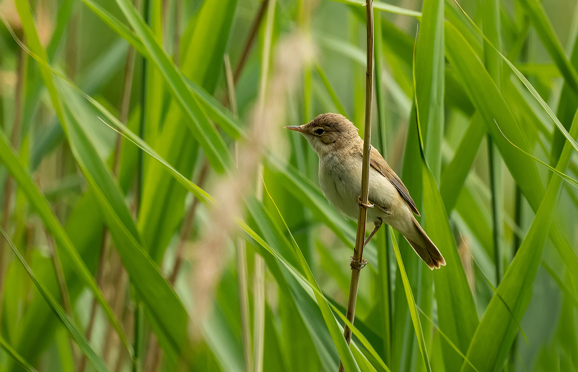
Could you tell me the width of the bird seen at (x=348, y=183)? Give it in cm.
4.5 cm
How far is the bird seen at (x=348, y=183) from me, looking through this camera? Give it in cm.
Roughly 40.7 cm.
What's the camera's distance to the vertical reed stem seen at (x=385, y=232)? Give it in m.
Roughly 0.359 m from the viewpoint.
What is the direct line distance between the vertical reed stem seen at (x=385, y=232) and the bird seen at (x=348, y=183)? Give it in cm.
~5.8 cm
